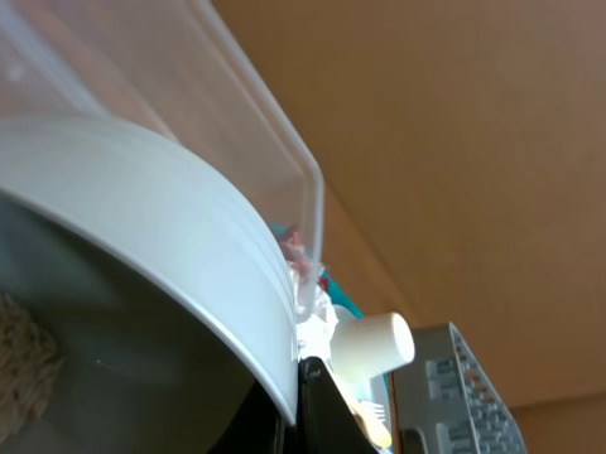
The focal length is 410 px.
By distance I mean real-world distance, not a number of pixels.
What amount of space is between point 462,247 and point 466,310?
0.201 meters

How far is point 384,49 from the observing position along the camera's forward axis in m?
0.568

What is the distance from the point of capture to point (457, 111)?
61.6cm

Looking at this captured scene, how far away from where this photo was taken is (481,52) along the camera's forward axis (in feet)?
1.829

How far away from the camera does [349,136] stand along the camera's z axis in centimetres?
66.2

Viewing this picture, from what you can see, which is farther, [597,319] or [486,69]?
[597,319]

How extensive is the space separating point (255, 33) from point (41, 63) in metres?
0.354

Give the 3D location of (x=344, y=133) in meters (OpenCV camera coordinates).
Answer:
(0.065, -0.150, 0.658)

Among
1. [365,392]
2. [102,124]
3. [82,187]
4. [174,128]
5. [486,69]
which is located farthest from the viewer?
[486,69]

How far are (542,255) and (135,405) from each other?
839 mm

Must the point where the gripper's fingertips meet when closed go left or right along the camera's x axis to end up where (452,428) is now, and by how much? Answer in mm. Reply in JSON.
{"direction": "right", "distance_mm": 208}

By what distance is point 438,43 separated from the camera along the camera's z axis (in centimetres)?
55.6

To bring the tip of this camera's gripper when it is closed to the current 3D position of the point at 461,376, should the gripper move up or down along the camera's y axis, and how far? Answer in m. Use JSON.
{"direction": "down", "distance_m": 0.186}

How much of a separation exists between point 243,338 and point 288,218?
31.0 cm

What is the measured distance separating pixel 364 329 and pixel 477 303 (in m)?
0.537

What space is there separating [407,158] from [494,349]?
610 mm

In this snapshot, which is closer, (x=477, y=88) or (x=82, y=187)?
(x=82, y=187)

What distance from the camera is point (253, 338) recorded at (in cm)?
6.7

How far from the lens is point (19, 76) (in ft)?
0.845

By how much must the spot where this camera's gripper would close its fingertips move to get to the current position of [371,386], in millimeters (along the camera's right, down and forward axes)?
(92, 174, 438)

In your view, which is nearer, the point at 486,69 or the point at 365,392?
the point at 365,392

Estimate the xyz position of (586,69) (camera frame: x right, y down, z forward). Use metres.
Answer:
(0.384, -0.213, 0.559)

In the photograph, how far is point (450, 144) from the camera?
653 millimetres

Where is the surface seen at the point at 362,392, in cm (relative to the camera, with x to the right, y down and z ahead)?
(7.5, 20.8, 51.4)

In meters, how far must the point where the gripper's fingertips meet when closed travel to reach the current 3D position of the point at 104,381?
0.066

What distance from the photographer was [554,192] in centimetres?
69.4

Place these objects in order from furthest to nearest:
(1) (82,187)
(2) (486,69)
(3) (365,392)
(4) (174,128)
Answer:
(2) (486,69) > (3) (365,392) > (4) (174,128) > (1) (82,187)
